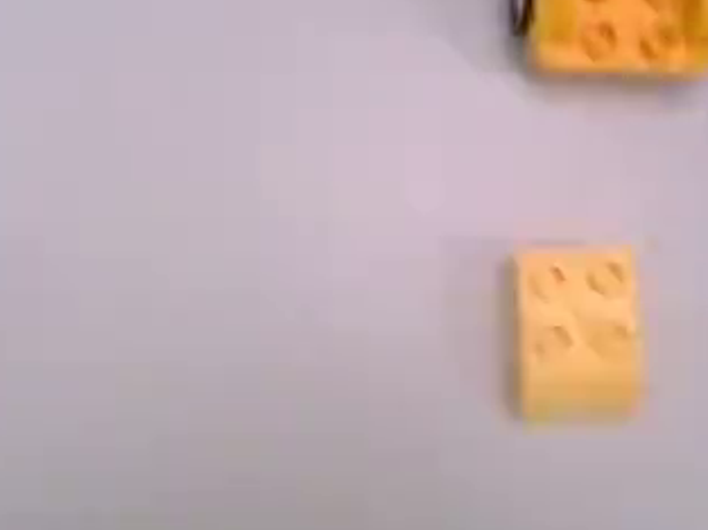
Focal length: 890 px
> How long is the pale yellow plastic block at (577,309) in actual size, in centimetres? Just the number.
4.8
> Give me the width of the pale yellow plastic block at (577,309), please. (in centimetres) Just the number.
3.3
